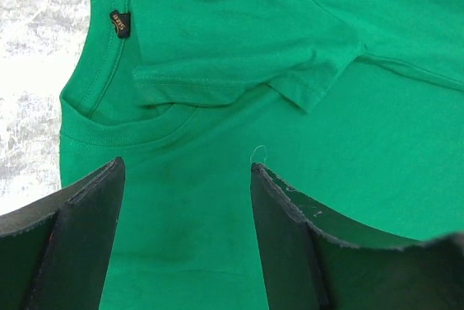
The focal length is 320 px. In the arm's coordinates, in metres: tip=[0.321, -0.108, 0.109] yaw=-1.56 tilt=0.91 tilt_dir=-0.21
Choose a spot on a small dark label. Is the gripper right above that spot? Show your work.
Small dark label: at (121, 21)
Where the gripper would land: (159, 154)
Offset right in the image ≈ -0.028 m
Offset up in the image ≈ 0.094 m
Image right, in the arm's axes = (cos(yaw), sin(yaw)) = (cos(-1.56), sin(-1.56)) = (0.011, -1.000)
Image up, in the arm's axes = (-sin(yaw), cos(yaw)) = (1.000, 0.011)
Move = offset right × image right + offset up × image up = -0.028 × (0.011, -1.000) + 0.094 × (1.000, 0.011) = (0.094, 0.029) m
Goal = tip + move = (0.321, -0.108) + (0.094, 0.029) = (0.415, -0.079) m
Length of the move = √(0.094² + 0.029²) = 0.098 m
Lined up (within 0.02 m)? 0.098 ≥ 0.02, so no
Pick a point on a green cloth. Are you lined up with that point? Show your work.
Green cloth: at (298, 52)
Where the gripper would land: (159, 154)
Offset right in the image ≈ 0.097 m
Offset up in the image ≈ 0.076 m
Image right, in the arm's axes = (cos(yaw), sin(yaw)) = (cos(-1.56), sin(-1.56)) = (0.011, -1.000)
Image up, in the arm's axes = (-sin(yaw), cos(yaw)) = (1.000, 0.011)
Move = offset right × image right + offset up × image up = 0.097 × (0.011, -1.000) + 0.076 × (1.000, 0.011) = (0.077, -0.096) m
Goal = tip + move = (0.321, -0.108) + (0.077, -0.096) = (0.398, -0.204) m
Length of the move = √(0.077² + (-0.096)²) = 0.123 m
Lined up (within 0.02 m)? 0.123 ≥ 0.02, so no
